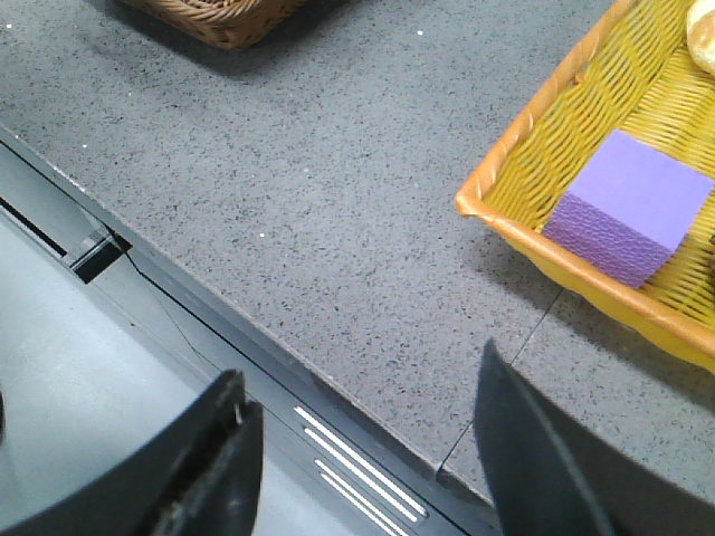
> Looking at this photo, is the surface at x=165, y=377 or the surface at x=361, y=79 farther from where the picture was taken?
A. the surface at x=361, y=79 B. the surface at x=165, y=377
B
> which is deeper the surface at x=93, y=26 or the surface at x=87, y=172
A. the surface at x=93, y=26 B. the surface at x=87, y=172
A
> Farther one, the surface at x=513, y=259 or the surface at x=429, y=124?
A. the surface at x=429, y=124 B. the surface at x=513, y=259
A
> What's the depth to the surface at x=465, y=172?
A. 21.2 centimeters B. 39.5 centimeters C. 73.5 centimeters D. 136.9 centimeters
B
